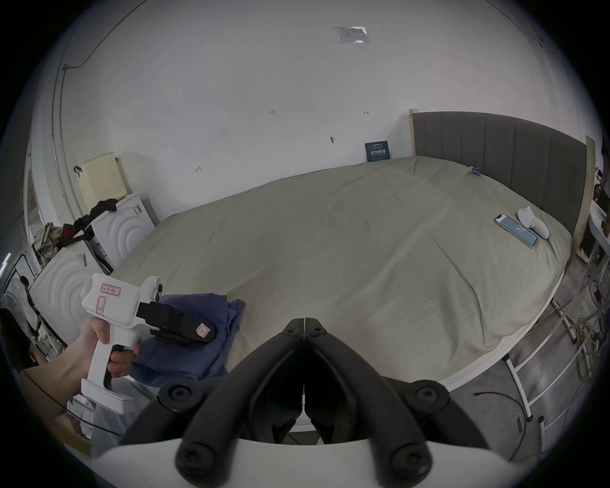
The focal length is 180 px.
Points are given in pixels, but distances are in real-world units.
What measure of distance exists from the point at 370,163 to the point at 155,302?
116.2cm

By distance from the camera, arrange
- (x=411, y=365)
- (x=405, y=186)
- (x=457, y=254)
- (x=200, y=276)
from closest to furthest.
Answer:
(x=411, y=365) → (x=457, y=254) → (x=200, y=276) → (x=405, y=186)

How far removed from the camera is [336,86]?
85.5 cm

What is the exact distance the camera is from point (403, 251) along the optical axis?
32.4cm

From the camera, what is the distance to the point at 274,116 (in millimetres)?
960

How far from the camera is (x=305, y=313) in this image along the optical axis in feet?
0.886

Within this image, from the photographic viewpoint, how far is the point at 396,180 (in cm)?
62.8

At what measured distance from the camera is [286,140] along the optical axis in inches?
41.51

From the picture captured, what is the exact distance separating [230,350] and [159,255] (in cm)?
64.2

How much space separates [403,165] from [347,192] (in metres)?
0.446

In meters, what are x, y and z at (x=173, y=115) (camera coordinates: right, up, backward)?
(-0.959, 0.939, -0.858)

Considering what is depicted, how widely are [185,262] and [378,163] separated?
1.091m

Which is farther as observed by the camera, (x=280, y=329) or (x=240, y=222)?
(x=240, y=222)

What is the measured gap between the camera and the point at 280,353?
72 millimetres

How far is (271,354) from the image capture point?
2.78 inches

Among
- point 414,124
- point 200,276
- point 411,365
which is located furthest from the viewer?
point 414,124

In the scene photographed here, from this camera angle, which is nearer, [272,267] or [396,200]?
[272,267]

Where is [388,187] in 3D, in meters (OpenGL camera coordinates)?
(0.299, 0.202, -0.584)

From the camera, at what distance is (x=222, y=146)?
1.041 metres

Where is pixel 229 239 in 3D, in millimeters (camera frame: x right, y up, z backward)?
(-239, 16, -540)

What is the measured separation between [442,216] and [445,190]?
0.603 ft

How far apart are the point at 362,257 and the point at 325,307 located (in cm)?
13.1

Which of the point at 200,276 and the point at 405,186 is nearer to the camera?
the point at 200,276
